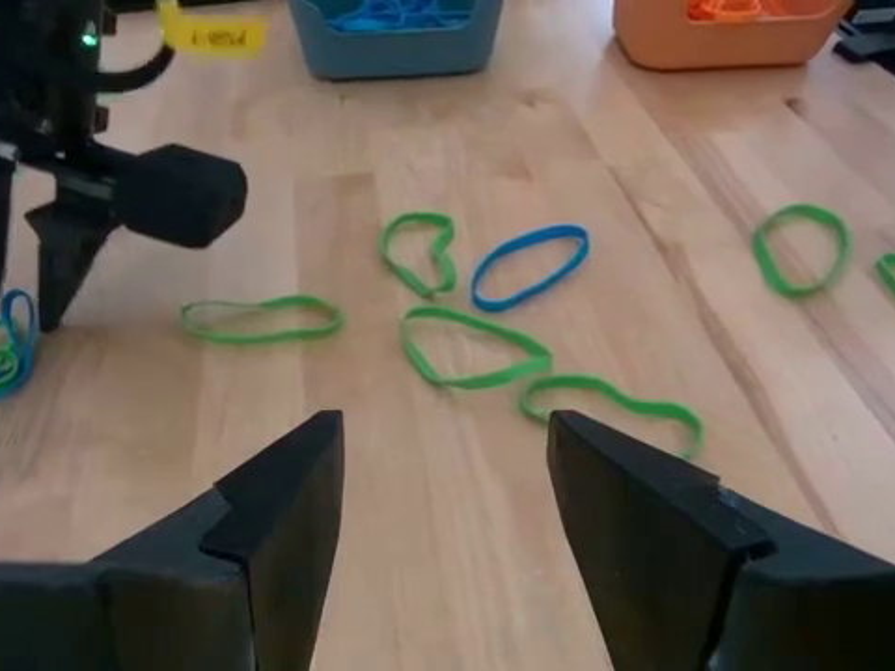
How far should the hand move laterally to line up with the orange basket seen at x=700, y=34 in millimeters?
About 193 mm to the right, I think.

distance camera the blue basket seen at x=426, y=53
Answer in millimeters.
Its depth is about 420 mm.

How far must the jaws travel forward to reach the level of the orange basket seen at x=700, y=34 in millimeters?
354 mm from the fingertips.

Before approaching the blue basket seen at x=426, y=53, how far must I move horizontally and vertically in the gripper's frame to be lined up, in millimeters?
Shift 9 mm to the right and 101 mm up.

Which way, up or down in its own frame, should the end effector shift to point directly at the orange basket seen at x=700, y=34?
Move the gripper up.

